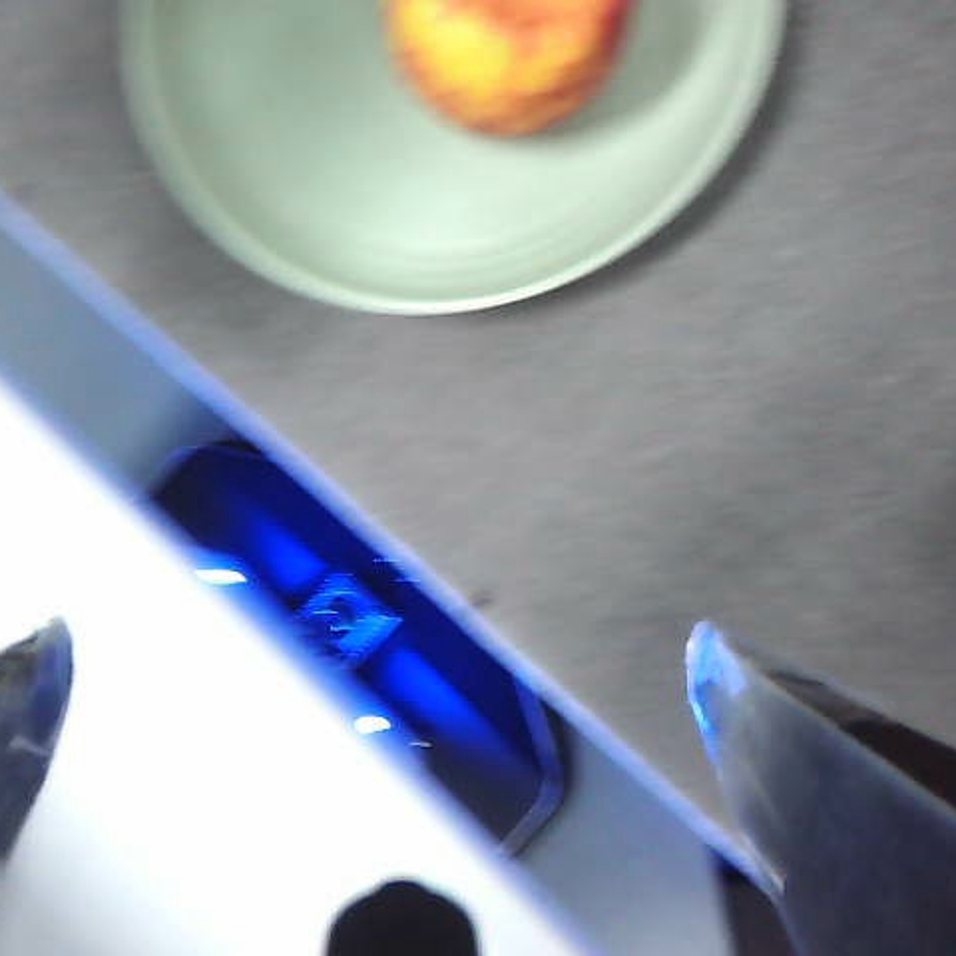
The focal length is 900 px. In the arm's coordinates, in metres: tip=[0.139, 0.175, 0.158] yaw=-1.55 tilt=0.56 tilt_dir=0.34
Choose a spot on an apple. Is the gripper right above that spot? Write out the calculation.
Apple: at (506, 68)
Where the gripper would land: (476, 634)
Gap right in the picture: about 0.013 m
Gap up in the picture: about 0.149 m
Picture right, in the arm's axes = (cos(yaw), sin(yaw)) = (cos(-1.55), sin(-1.55)) = (0.021, -1.000)
Picture up, in the arm's axes = (-sin(yaw), cos(yaw)) = (1.000, 0.021)
Move = gap right * picture right + gap up * picture up = 0.013 * (0.021, -1.000) + 0.149 * (1.000, 0.021) = (0.149, -0.010) m
Target = tip + move = (0.139, 0.175) + (0.149, -0.010) = (0.288, 0.165) m
Distance to move = sqrt(0.149^2 + (-0.010)^2) = 0.149 m
Lined up (within 0.02 m)? 0.149 >= 0.02, so no
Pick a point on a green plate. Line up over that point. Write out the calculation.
Green plate: at (277, 118)
Where the gripper would land: (476, 634)
Gap right in the picture: about -0.067 m
Gap up in the picture: about 0.174 m
Picture right, in the arm's axes = (cos(yaw), sin(yaw)) = (cos(-1.55), sin(-1.55)) = (0.021, -1.000)
Picture up, in the arm's axes = (-sin(yaw), cos(yaw)) = (1.000, 0.021)
Move = gap right * picture right + gap up * picture up = -0.067 * (0.021, -1.000) + 0.174 * (1.000, 0.021) = (0.173, 0.071) m
Target = tip + move = (0.139, 0.175) + (0.173, 0.071) = (0.312, 0.246) m
Distance to move = sqrt(0.173^2 + 0.071^2) = 0.187 m
Lined up to begin with (within 0.02 m)? 0.187 >= 0.02, so no
